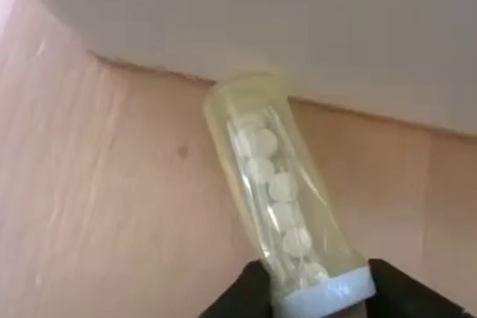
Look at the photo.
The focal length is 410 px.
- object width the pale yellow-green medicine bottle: 0.9 inches
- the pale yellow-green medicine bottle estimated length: 2.5 inches
